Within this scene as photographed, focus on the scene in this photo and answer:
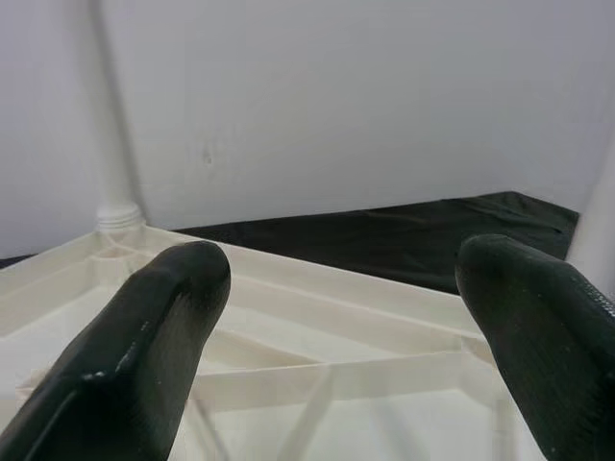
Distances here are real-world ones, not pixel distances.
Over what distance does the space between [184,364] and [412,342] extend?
0.825 ft

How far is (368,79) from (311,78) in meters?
0.09

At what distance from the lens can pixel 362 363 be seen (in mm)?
280

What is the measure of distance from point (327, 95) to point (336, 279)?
302 millimetres

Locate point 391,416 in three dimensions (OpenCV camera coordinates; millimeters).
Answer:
(51, 120, 247)

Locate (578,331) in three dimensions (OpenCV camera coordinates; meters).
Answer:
(0.042, 0.016, 0.061)

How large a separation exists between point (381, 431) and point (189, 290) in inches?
8.22

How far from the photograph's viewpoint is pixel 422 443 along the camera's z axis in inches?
8.90

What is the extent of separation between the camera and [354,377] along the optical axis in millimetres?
276

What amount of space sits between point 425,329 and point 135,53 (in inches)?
17.41

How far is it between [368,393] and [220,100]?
404 millimetres

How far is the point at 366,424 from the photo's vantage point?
0.24 metres

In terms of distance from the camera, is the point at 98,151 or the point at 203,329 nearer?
the point at 203,329

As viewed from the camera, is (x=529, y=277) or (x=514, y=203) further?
(x=514, y=203)

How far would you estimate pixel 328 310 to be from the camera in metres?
0.34

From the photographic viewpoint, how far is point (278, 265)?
1.271ft

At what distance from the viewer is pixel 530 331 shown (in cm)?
7.2

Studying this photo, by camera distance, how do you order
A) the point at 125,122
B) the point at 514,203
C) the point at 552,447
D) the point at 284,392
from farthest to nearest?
the point at 514,203
the point at 125,122
the point at 284,392
the point at 552,447

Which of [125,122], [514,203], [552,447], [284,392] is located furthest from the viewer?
[514,203]

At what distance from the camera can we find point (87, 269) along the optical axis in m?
0.42

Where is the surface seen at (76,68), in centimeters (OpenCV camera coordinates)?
(-26.8, -18.2, 44.2)

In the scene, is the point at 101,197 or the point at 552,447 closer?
the point at 552,447

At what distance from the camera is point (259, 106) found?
528mm
